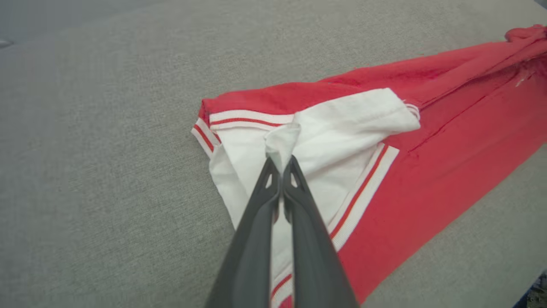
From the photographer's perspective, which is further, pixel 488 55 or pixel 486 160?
pixel 488 55

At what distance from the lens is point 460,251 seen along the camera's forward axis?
0.169 meters

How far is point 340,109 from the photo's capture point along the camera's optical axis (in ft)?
0.552

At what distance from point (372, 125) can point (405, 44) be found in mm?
162

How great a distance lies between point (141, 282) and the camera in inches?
5.42

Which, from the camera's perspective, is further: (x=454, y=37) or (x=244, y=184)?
(x=454, y=37)

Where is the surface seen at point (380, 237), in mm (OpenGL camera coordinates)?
(83, -72, -161)

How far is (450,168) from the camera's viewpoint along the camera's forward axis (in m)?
0.188

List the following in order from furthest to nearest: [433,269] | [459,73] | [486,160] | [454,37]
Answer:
[454,37]
[459,73]
[486,160]
[433,269]

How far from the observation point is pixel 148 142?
0.576ft

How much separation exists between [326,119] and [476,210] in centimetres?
16.5

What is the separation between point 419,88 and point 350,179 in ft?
0.426

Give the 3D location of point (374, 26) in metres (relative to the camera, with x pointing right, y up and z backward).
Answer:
(0.129, 0.152, -0.263)

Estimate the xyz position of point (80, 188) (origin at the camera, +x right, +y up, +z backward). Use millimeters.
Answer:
(-153, -34, -158)

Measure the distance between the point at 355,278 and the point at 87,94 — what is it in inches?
11.14

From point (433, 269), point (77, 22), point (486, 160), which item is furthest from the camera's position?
point (77, 22)

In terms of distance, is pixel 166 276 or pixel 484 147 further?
pixel 484 147

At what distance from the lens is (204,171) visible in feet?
0.556

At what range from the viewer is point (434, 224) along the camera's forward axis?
171mm

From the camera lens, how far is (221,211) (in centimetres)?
15.9

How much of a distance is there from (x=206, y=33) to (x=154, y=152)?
152 mm

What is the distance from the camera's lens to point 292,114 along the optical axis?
7.29 inches

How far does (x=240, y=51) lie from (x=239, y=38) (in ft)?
0.073
